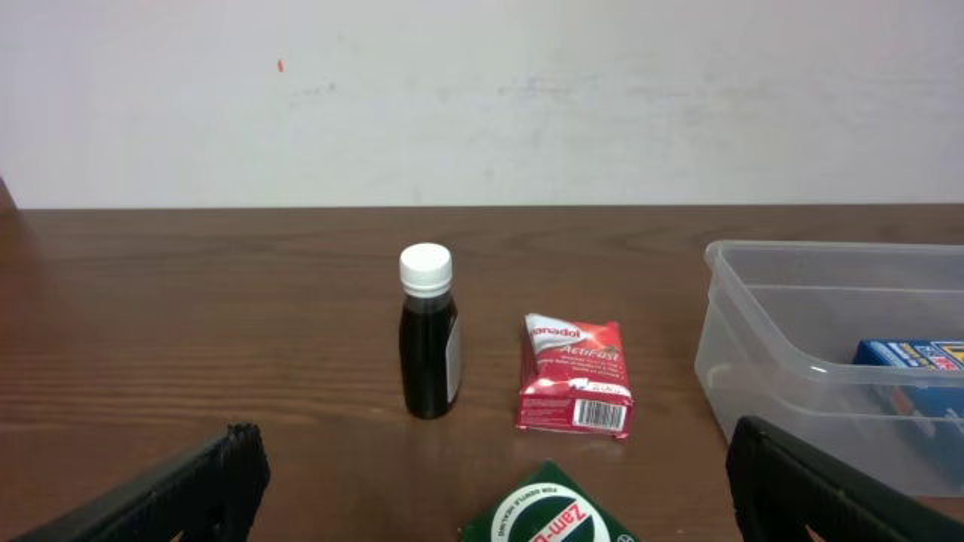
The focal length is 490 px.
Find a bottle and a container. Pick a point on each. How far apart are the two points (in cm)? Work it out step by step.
Bottle: pixel (430, 353), depth ≈ 29.3 cm
Container: pixel (805, 295), depth ≈ 30.8 cm
Difference in the image plane ≈ 23.8 cm
Depth difference = 30.8 − 29.3 = 1.5 cm
Distance = √(difference in the image plane² + depth difference²) = √(23.8² + 1.5²) = 23.8 cm
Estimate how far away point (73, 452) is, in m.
0.298
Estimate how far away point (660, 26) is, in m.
0.514
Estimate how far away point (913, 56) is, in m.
0.535
